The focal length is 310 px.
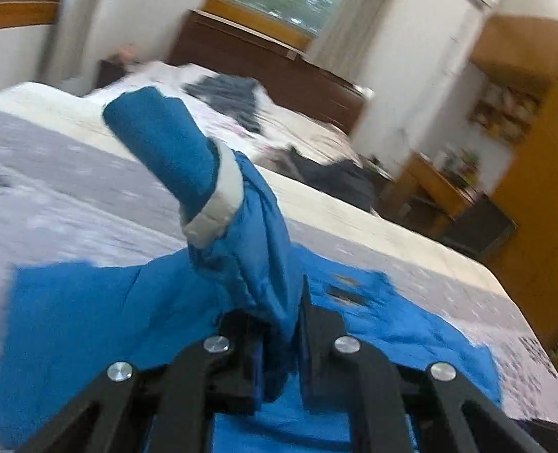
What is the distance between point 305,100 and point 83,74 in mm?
1899

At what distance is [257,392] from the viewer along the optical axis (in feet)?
0.219

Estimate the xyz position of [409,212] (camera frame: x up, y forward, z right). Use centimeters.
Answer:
(9.4, 208.3, 92.6)

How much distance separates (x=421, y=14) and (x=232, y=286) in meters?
3.181

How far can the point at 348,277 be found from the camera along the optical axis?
1.529 feet

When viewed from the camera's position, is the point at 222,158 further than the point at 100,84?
No

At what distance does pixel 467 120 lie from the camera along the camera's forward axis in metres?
2.756

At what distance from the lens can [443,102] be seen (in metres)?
2.680

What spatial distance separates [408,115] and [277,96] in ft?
4.315

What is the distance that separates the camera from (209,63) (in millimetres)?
2344

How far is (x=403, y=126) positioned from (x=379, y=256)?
2.644m

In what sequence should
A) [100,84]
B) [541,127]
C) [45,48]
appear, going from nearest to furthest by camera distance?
[45,48] < [541,127] < [100,84]

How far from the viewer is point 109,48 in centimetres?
200.9

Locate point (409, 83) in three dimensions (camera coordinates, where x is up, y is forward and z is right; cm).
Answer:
(135.6, 258.4, 126.0)

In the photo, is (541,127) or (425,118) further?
(425,118)

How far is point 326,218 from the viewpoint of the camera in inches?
25.55

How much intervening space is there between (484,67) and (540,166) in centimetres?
153.3

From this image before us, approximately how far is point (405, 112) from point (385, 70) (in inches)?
18.84

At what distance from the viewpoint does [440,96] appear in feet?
8.678

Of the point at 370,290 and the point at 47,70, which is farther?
the point at 47,70

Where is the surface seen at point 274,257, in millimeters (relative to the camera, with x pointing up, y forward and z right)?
(-9, 86, -1)

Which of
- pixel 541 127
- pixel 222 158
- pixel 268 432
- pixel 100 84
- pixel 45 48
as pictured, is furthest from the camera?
pixel 100 84

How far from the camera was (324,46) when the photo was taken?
232.6 cm
